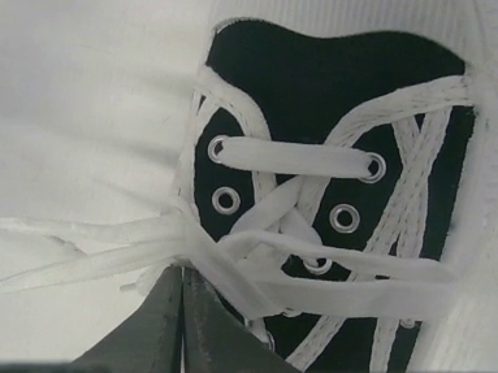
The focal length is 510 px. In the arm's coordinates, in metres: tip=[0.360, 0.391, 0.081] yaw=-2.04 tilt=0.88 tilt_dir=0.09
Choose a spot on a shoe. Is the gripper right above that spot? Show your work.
Shoe: pixel (358, 89)
Going straight down, the gripper lands at: (271, 239)
Offset right in the image ≈ 0.042 m
Offset up in the image ≈ 0.054 m
Image right, in the arm's axes = (cos(yaw), sin(yaw)) = (cos(-2.04), sin(-2.04)) = (-0.452, -0.892)
Image up, in the arm's axes = (-sin(yaw), cos(yaw)) = (0.892, -0.452)
Move = offset right × image right + offset up × image up = 0.042 × (-0.452, -0.892) + 0.054 × (0.892, -0.452) = (0.029, -0.062) m
Target = tip + move = (0.360, 0.391) + (0.029, -0.062) = (0.389, 0.329) m
Distance to move = √(0.029² + (-0.062)²) = 0.068 m
Lined up (within 0.02 m)? 0.068 ≥ 0.02, so no
